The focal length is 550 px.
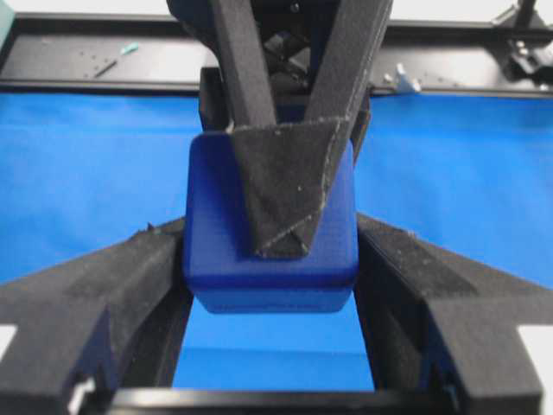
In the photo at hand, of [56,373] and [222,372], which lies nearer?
[56,373]

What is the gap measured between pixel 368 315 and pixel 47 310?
7.7 centimetres

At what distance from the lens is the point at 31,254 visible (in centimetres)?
49.1

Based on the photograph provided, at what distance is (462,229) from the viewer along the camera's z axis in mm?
515

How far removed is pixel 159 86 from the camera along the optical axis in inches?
25.45

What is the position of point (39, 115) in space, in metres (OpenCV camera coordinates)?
(-0.260, -0.101, 0.626)

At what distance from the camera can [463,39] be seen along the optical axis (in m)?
0.757

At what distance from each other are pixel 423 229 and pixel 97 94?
0.403 m

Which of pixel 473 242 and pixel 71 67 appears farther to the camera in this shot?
pixel 71 67

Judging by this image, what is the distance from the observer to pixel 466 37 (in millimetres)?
758

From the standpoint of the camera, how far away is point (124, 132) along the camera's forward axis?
1.991 ft

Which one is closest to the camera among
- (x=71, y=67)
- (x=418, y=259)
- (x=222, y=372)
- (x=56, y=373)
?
(x=56, y=373)

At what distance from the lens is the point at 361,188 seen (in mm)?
551

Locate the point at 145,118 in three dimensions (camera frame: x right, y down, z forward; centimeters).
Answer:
(-13.8, -9.7, 62.3)

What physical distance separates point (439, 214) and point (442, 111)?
0.150 m

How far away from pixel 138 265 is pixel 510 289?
0.229 ft

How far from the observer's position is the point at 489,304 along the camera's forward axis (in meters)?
0.091

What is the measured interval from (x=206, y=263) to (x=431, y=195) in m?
0.453

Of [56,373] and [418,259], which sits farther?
[418,259]

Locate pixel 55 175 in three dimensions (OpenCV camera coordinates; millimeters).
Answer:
(-217, -30, 563)

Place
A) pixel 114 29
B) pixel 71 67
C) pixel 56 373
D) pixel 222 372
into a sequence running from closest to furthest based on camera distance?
1. pixel 56 373
2. pixel 222 372
3. pixel 71 67
4. pixel 114 29

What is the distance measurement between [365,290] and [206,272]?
0.136ft

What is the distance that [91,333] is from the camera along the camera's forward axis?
86 millimetres
